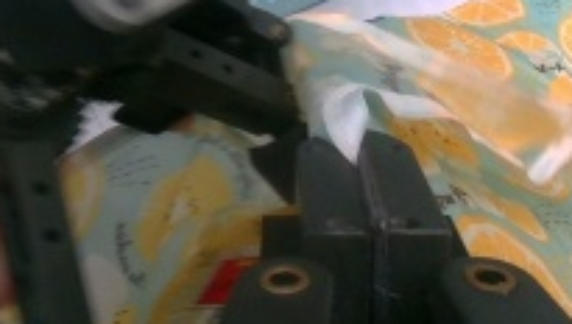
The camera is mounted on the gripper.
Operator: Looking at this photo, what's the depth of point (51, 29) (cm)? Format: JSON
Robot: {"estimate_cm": 12.7}
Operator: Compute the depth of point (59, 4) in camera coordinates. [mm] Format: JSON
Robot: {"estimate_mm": 125}
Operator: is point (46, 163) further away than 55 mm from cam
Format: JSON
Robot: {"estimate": true}
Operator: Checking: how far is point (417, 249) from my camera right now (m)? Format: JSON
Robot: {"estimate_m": 0.079}
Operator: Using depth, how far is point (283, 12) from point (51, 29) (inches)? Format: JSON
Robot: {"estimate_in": 8.9}
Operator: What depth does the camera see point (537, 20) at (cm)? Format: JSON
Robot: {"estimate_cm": 32.2}
